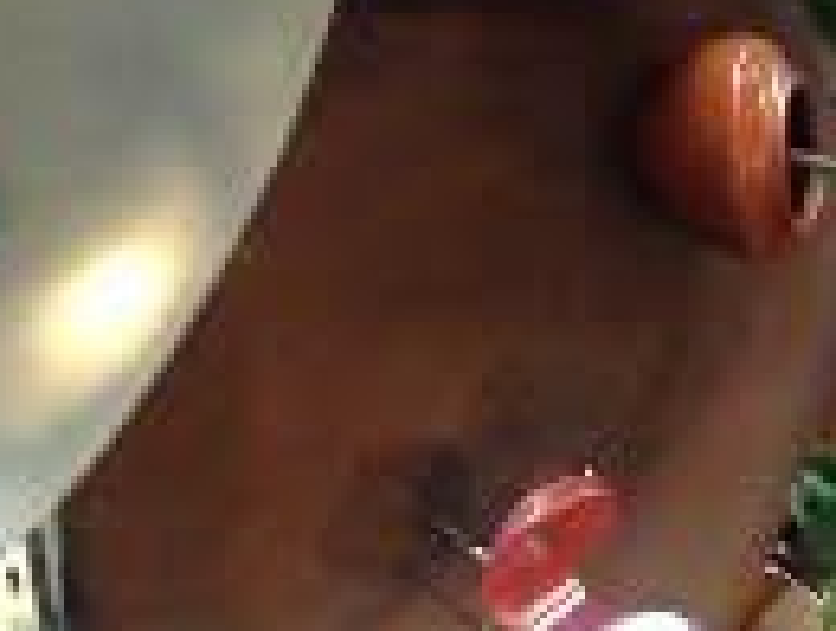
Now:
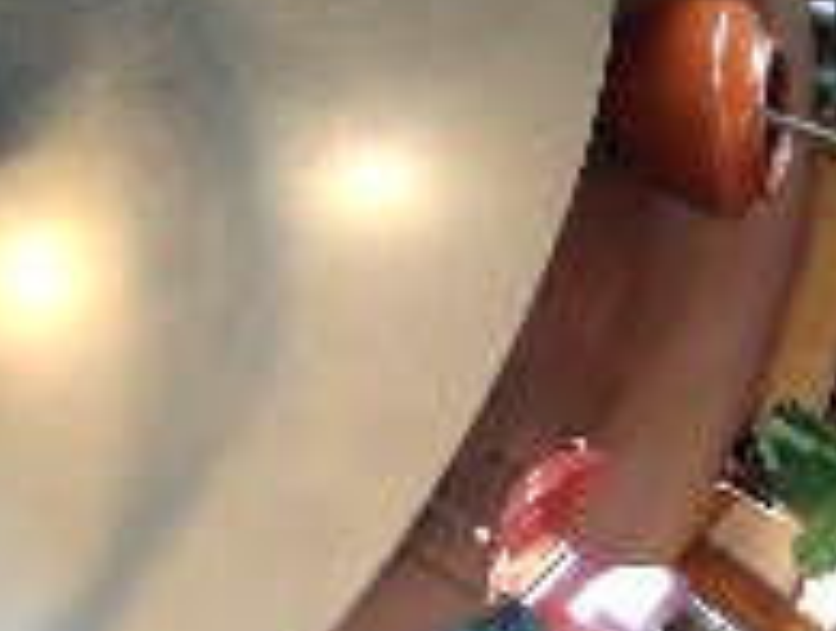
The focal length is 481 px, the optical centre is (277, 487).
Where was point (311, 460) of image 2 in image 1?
[90, 223]
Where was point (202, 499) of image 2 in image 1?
[27, 231]
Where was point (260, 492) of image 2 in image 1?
[59, 235]
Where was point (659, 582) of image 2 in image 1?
out of view
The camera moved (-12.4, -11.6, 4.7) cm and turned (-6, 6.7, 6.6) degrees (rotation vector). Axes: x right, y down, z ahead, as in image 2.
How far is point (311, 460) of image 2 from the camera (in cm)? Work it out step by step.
In image 1: (90, 223)
Lens distortion: too large to triangulate
Depth ~ 11.5 cm
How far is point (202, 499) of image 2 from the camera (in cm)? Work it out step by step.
In image 1: (27, 231)
Lens distortion: too large to triangulate
Depth ~ 10.5 cm
